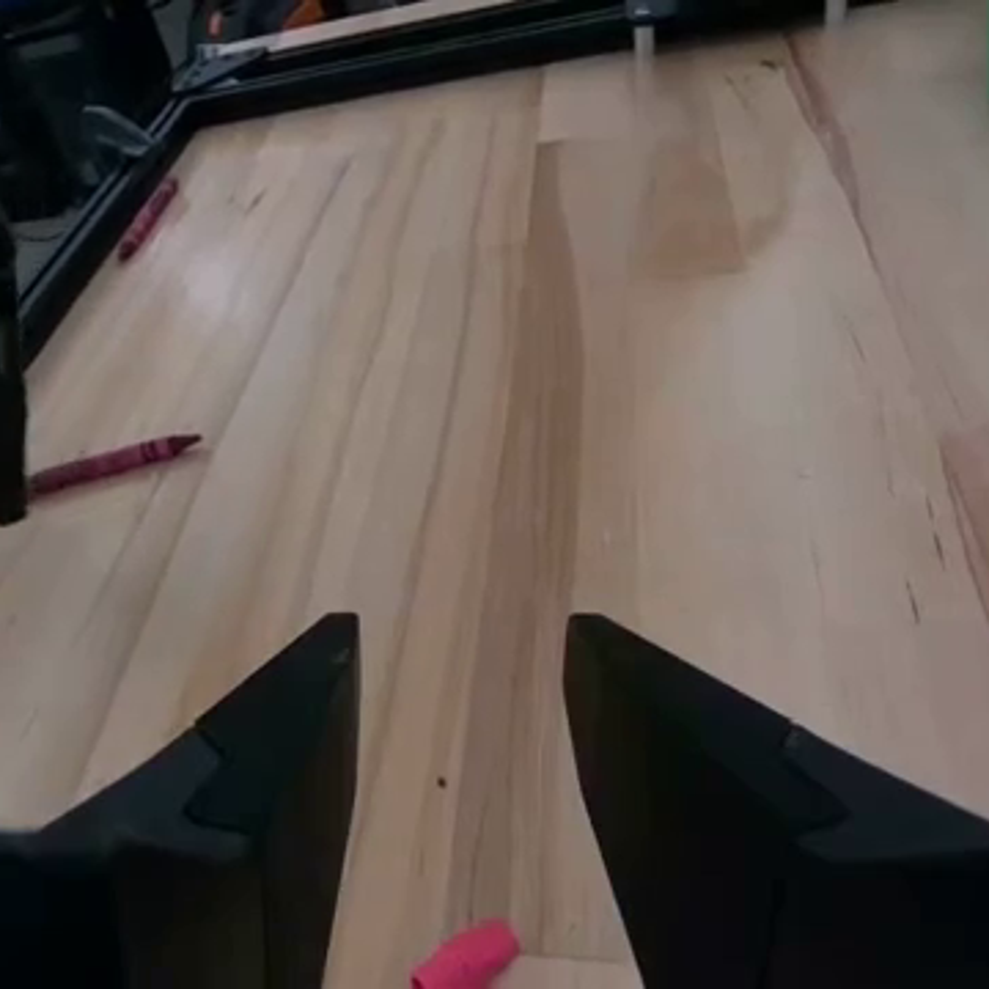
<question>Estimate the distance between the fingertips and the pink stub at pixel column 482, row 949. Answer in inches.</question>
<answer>4.8in</answer>
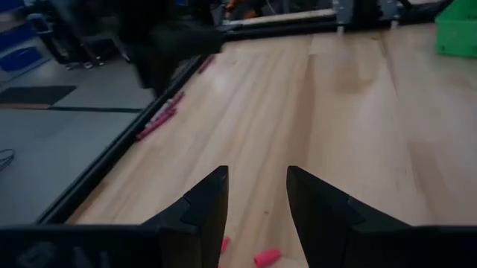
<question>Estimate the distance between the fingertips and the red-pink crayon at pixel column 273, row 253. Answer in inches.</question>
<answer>5.3in</answer>
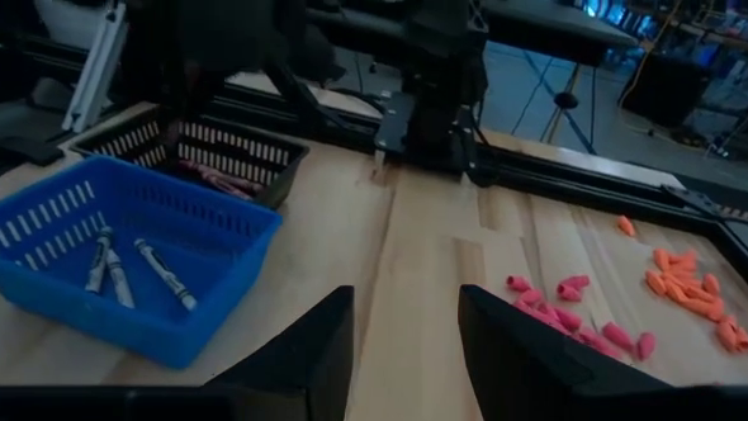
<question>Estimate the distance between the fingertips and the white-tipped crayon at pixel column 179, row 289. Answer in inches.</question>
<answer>8.6in</answer>
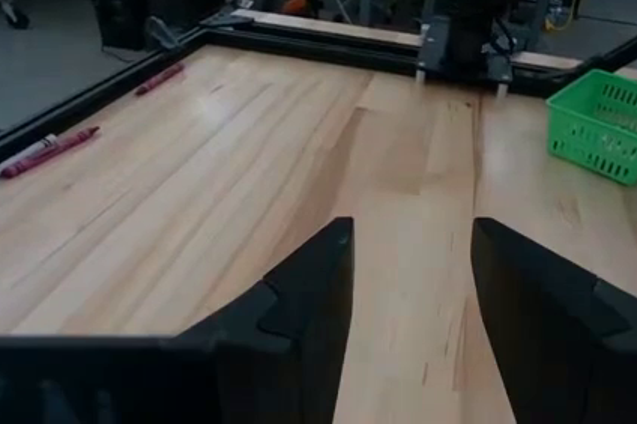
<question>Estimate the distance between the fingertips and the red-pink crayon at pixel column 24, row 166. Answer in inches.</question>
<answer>16.4in</answer>
